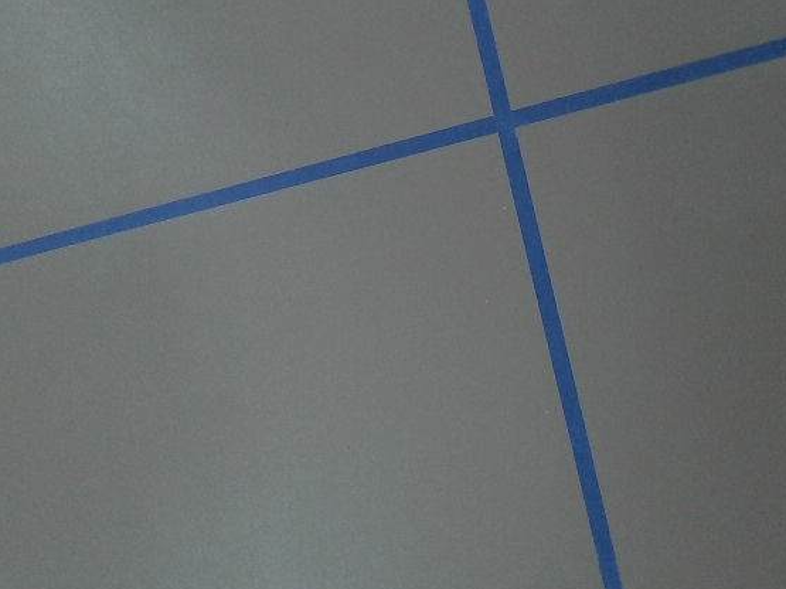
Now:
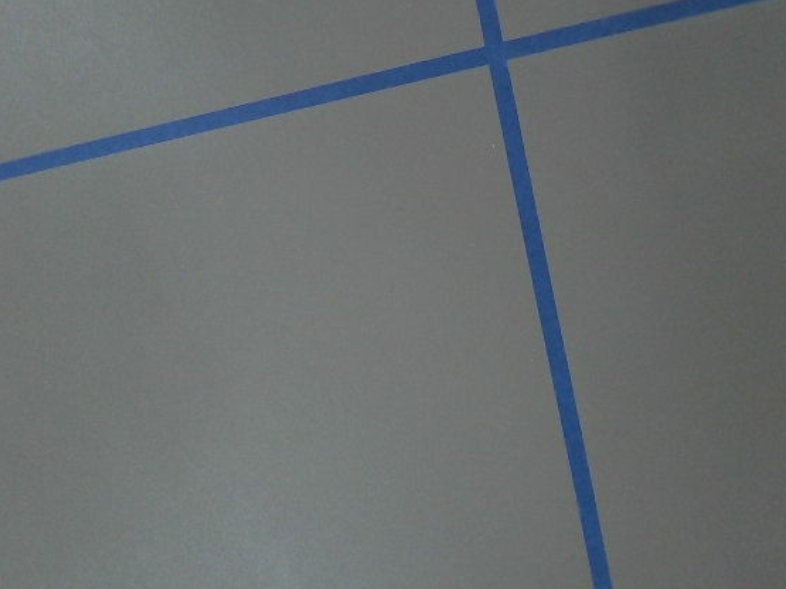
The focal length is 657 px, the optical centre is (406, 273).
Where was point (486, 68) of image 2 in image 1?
[496, 136]
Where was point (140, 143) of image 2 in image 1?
[174, 213]
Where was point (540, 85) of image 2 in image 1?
[547, 150]
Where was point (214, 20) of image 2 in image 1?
[240, 97]
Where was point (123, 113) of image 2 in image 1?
[158, 186]
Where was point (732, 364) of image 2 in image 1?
[745, 415]
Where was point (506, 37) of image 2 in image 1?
[514, 107]
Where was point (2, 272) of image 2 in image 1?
[48, 335]
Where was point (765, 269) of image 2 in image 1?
[774, 322]
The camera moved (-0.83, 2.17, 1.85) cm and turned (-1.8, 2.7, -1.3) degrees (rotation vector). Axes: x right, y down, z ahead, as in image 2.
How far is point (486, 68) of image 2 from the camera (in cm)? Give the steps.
Same point in image 1: (496, 136)
Lens distortion: small
With the camera's turn undone = (496, 136) rotated by (1.8, -2.7, 1.3) degrees = (468, 117)
Disparity in y = 117 - 68 = 49 px
Pixels from centre = 117 - 273 = -156 px
Depth = (focal length * move down - pixels from centre * move ahead) / disparity = (657 * 2.17 - (-156) * 1.85) / 49 = (1425.69 - (-288.6)) / 49 = 1714.29 / 49 = 35.0 cm
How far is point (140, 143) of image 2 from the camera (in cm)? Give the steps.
Same point in image 1: (174, 213)
Lens distortion: small
With the camera's turn undone = (174, 213) rotated by (1.8, -2.7, 1.3) degrees = (139, 185)
Disparity in y = 185 - 143 = 42 px
Pixels from centre = 185 - 273 = -88 px
Depth = (focal length * move down - pixels from centre * move ahead) / disparity = (657 * 2.17 - (-88) * 1.85) / 42 = (1425.69 - (-162.8)) / 42 = 1588.49 / 42 = 37.8 cm
